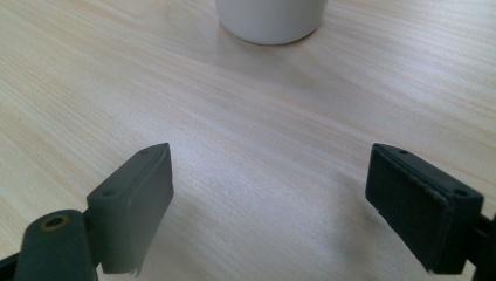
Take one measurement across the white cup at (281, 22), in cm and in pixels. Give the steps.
Real span ≈ 6.3 cm
Edges: (220, 22), (321, 22)
Span in the image = 321 - 220 = 101 px
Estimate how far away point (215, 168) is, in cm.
12.2
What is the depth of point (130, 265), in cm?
6.5
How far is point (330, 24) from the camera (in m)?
0.167
